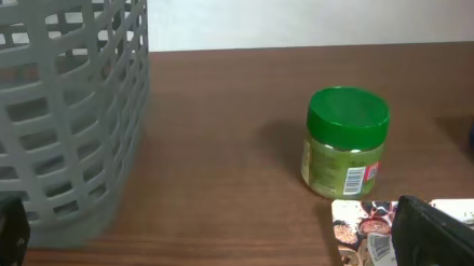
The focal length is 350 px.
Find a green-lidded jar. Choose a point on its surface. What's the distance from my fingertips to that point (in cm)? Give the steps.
Where the fingertips would meet: at (213, 214), depth ≈ 9.5 cm
Green-lidded jar: at (348, 121), depth ≈ 27.5 cm
Forward = object depth - fingertip depth = 27.5 - 9.5 = 18.0 cm
Right of the fingertips ≈ 10.6 cm
Down from the fingertips ≈ -0.7 cm
Straight-line distance = √(forward² + right² + down²) = √(18.0² + 10.6² + (-0.7)²) = 20.9 cm
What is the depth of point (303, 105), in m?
0.45
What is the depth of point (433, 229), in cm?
7.2
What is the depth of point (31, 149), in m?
0.22
